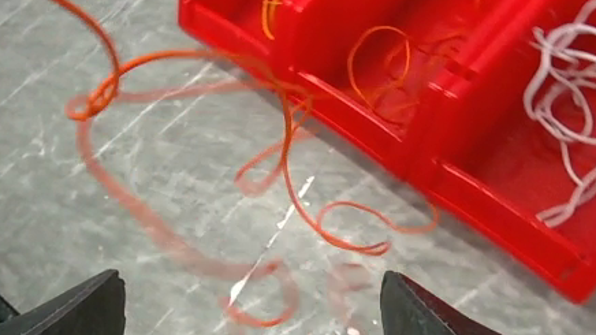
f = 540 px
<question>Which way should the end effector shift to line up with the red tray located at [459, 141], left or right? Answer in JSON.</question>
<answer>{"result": "right"}</answer>
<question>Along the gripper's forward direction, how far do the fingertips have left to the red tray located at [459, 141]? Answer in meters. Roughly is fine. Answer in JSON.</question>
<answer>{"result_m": 0.16}</answer>
